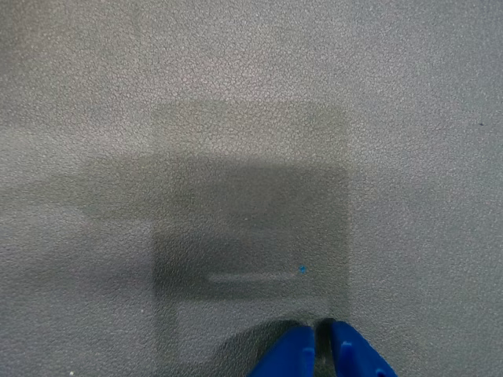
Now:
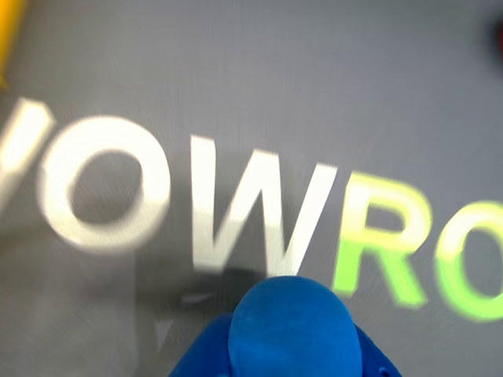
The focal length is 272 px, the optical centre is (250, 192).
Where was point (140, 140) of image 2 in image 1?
out of view
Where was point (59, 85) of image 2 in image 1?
out of view
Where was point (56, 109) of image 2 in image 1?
out of view
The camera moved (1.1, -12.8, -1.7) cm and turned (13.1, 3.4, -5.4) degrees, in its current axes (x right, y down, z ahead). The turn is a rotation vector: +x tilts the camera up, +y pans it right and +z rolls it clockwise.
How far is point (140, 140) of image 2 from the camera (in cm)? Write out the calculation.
Match in image 1: out of view, so can't triangulate
Depth ≈ 11.6 cm
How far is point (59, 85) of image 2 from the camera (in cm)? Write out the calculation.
Match in image 1: out of view, so can't triangulate
Depth ≈ 11.4 cm
